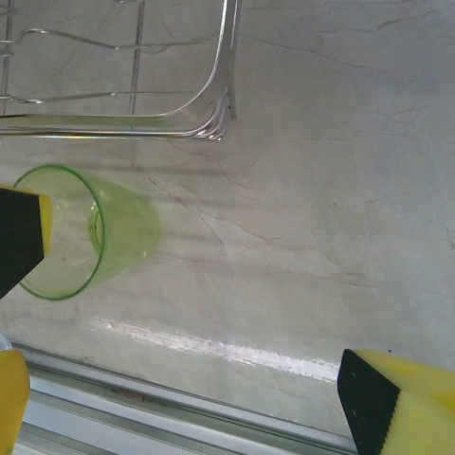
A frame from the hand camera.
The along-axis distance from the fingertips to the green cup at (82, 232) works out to 18.6 cm.
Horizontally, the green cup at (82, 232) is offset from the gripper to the left.
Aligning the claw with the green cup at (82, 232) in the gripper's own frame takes 7.5 cm left and 5.6 cm down.
